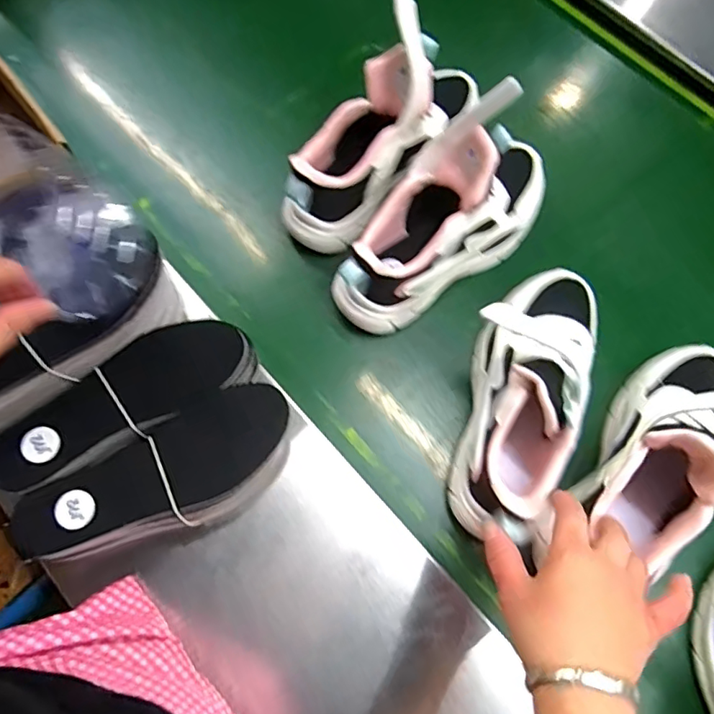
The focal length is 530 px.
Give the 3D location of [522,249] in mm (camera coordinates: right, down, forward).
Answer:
(169, -110, 544)

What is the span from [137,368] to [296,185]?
205 millimetres

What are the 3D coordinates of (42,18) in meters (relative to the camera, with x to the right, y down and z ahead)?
(-0.394, -0.425, 0.668)

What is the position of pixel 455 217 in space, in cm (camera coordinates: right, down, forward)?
(8.2, -11.7, 44.4)

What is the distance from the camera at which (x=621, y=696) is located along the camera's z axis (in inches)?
10.18

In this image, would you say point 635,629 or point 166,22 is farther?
point 166,22

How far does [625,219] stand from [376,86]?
0.929 feet

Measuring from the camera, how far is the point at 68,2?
0.685m

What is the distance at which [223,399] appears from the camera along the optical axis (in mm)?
425

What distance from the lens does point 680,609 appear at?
30.9 centimetres

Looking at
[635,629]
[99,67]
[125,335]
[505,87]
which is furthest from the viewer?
[99,67]

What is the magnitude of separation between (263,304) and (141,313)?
15.6cm

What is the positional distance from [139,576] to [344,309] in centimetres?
28.4

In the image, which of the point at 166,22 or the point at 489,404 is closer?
the point at 489,404

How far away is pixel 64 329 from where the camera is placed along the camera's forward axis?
387 mm

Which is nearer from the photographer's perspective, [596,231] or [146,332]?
[146,332]

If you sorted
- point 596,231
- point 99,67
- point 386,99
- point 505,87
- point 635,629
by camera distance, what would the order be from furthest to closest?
point 99,67
point 596,231
point 386,99
point 505,87
point 635,629

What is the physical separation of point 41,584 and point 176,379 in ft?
1.021

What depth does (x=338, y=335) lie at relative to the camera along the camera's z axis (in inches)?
20.86

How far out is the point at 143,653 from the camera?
373 mm

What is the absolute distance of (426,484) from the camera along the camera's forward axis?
0.479 meters

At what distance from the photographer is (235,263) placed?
0.596 meters

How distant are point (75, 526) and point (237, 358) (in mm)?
170
